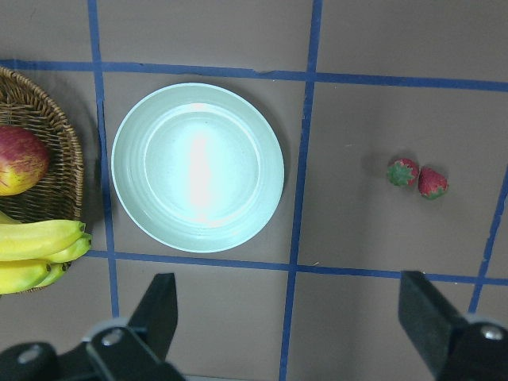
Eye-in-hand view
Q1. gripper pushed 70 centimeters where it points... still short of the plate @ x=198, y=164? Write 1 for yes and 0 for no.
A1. 0

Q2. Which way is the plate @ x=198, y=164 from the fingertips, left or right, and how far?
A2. left: 9.0 centimeters

